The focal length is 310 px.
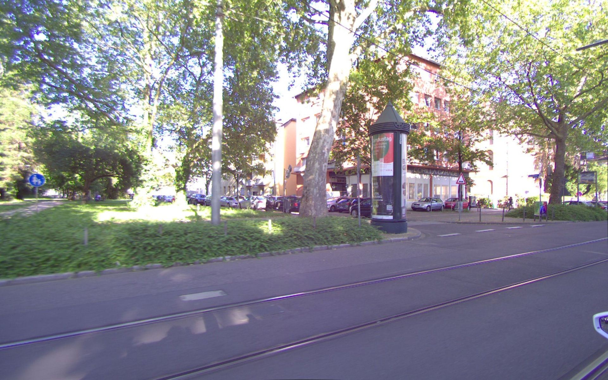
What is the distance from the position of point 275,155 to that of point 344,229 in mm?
40659

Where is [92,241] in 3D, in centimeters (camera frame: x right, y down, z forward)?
(-475, 104, 691)

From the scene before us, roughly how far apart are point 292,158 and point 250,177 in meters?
9.90

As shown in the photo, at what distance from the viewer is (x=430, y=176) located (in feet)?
117

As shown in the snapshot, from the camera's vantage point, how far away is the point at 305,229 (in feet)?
32.9

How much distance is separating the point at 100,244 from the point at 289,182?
47017 millimetres

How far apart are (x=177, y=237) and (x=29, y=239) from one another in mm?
2912

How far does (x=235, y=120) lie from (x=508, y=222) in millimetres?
21124

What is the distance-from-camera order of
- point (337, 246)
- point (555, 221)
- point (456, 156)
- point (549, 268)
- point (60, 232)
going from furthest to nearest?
point (456, 156), point (555, 221), point (337, 246), point (60, 232), point (549, 268)

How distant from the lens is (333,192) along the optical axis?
35.2 metres

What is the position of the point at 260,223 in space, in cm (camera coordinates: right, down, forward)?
(-146, 95, 985)

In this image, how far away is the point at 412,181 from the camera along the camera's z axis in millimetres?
34050

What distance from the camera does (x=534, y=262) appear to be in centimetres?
712

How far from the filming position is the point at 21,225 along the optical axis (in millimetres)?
7354

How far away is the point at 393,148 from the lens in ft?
41.6

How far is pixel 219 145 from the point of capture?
393 inches

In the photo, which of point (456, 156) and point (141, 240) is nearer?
point (141, 240)

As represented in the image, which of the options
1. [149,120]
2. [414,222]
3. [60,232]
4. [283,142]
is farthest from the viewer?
[283,142]

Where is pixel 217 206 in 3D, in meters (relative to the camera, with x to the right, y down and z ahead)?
(-2.81, 0.42, 9.86)

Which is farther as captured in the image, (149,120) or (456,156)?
(456,156)

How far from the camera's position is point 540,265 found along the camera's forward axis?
269 inches

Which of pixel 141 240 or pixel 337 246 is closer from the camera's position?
pixel 141 240

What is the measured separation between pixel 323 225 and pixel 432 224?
8330 millimetres
